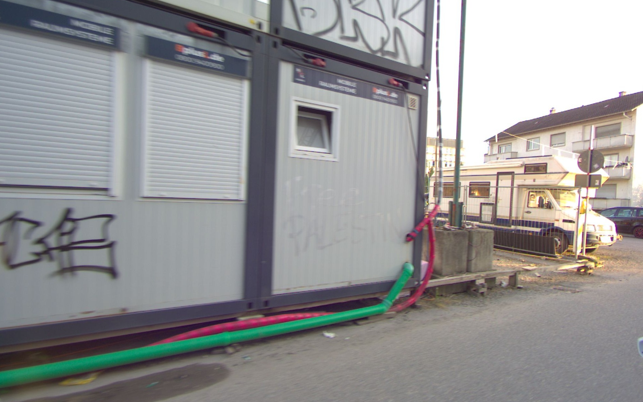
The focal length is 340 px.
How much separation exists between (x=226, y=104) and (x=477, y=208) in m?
11.7

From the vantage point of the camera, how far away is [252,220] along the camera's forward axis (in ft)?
11.6

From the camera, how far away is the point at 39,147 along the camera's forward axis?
2.67 m

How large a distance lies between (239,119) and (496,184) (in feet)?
30.9

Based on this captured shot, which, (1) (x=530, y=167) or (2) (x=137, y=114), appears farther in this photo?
(1) (x=530, y=167)

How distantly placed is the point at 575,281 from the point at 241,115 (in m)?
7.18

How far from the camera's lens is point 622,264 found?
8643mm

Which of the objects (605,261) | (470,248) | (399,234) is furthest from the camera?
(605,261)

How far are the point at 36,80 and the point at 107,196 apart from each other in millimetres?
966

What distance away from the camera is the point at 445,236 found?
5.44 meters

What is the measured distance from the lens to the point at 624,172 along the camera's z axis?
3028 centimetres

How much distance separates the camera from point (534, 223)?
36.2 ft

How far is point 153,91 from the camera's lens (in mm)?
3056

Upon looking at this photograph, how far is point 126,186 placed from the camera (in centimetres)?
298

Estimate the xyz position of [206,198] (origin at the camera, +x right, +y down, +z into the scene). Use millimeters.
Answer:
(-1129, -21, 3331)

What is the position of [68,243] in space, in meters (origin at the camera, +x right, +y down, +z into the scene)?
(-2.05, 0.34, 2.77)

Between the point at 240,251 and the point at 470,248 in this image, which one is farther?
the point at 470,248

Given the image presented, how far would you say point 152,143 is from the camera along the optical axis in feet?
9.99

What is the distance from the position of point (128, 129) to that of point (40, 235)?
1047 millimetres

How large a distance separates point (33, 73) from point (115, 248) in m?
1.44

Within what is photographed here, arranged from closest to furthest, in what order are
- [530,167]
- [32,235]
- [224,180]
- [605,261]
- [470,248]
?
[32,235], [224,180], [470,248], [605,261], [530,167]

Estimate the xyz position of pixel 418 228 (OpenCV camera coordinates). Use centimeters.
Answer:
(138, 37, 477)

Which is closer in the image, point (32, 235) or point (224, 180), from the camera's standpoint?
point (32, 235)
